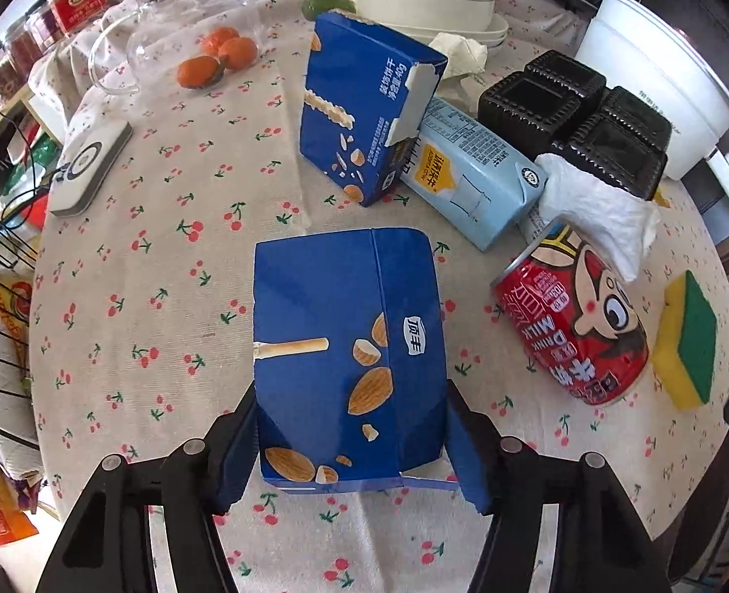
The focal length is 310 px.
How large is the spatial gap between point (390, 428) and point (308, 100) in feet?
0.509

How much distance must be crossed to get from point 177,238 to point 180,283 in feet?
0.099

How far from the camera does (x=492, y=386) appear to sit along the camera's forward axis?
0.135 meters

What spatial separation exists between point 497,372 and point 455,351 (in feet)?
0.083

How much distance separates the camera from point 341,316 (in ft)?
0.311

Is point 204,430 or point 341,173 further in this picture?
point 341,173

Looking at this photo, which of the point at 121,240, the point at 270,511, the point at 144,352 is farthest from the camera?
the point at 121,240

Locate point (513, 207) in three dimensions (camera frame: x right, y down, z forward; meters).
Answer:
(0.068, -0.041, 0.123)

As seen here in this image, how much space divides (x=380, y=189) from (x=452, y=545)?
0.609ft

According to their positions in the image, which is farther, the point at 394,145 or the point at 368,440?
the point at 394,145

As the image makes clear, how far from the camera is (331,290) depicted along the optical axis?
0.098m

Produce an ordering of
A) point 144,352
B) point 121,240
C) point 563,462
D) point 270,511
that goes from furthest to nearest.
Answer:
point 121,240 > point 144,352 > point 270,511 > point 563,462

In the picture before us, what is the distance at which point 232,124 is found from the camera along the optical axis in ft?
0.609

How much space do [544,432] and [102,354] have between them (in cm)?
24.7

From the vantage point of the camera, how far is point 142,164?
0.172 metres

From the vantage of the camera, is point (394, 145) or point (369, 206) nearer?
point (394, 145)

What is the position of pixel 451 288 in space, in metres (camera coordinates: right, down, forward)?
(0.044, -0.004, 0.151)

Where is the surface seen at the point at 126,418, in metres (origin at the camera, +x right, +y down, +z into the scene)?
(-0.127, 0.064, 0.116)

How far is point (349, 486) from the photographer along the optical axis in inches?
3.63

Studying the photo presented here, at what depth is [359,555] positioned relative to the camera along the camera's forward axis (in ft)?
0.337

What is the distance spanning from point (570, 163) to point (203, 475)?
18.6 cm

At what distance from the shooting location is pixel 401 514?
0.367 feet

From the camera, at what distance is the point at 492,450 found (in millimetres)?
70
